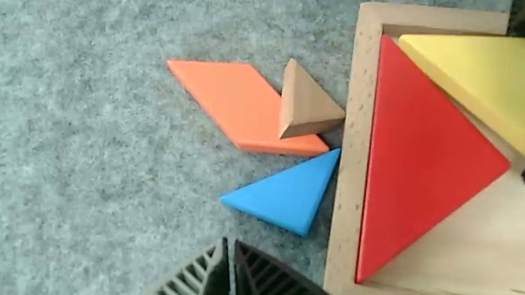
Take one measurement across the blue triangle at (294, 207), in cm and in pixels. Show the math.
Actual span ≈ 2.5 cm
Edges: (279, 172), (306, 235)
Apparent span = √((306 − 279)² + (235 − 172)²) = 69 px
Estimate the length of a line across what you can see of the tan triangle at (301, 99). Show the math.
Actual span ≈ 2.1 cm
Edges: (280, 98), (335, 101)
Apparent span = √((335 − 280)² + (101 − 98)²) = 55 px
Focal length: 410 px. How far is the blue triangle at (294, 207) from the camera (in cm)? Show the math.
Distance from the camera = focal length × actual span / apparent span = 410 × 2.5 / 69 = 14.9 cm
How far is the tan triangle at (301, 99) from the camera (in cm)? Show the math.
Distance from the camera = focal length × actual span / apparent span = 410 × 2.1 / 55 = 15.7 cm
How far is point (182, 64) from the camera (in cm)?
16.6
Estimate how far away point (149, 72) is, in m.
0.176
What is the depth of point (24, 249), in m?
0.161
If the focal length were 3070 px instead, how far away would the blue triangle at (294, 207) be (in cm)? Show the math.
Distance from the camera = focal length × actual span / apparent span = 3070 × 2.5 / 69 = 111.2 cm
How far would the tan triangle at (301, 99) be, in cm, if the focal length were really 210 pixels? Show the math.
Distance from the camera = focal length × actual span / apparent span = 210 × 2.1 / 55 = 8.0 cm
